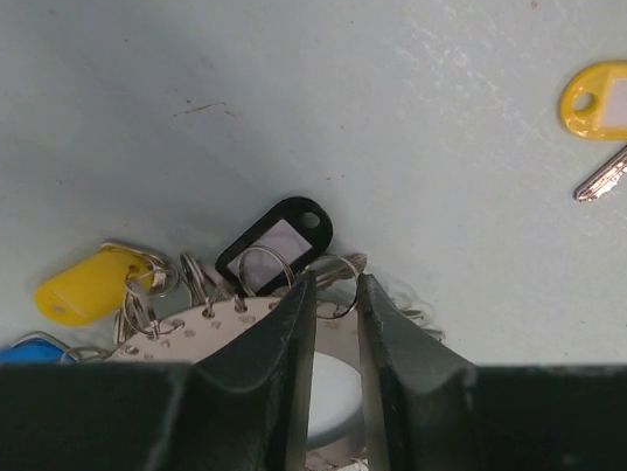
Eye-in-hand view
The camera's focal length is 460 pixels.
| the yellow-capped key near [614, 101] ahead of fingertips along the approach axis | 3.0 cm |
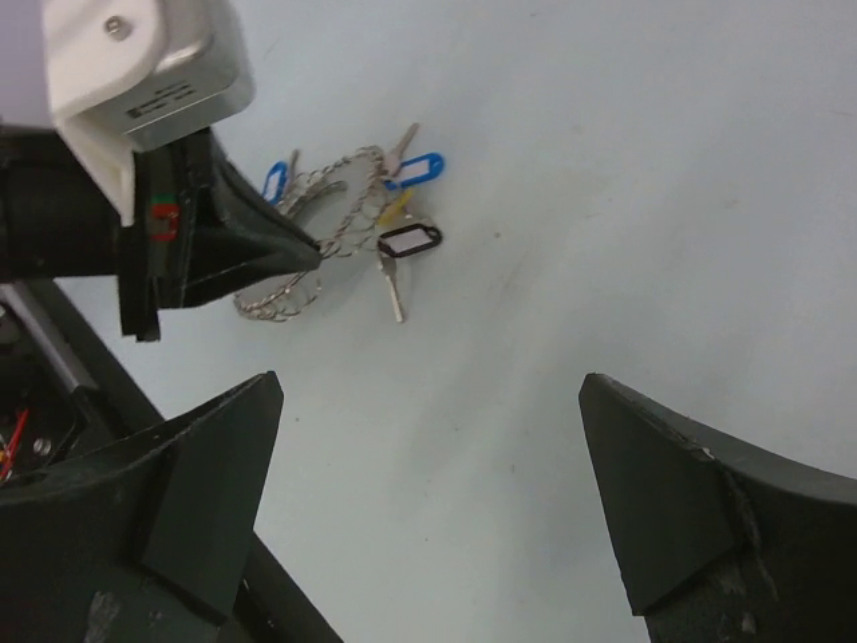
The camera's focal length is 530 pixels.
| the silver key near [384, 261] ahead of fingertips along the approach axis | 18.2 cm |
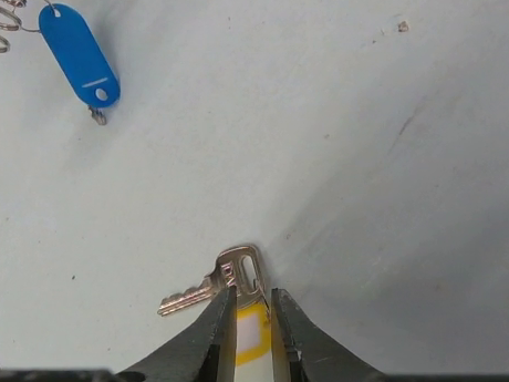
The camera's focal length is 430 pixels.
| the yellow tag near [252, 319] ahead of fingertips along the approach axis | 0.6 cm |
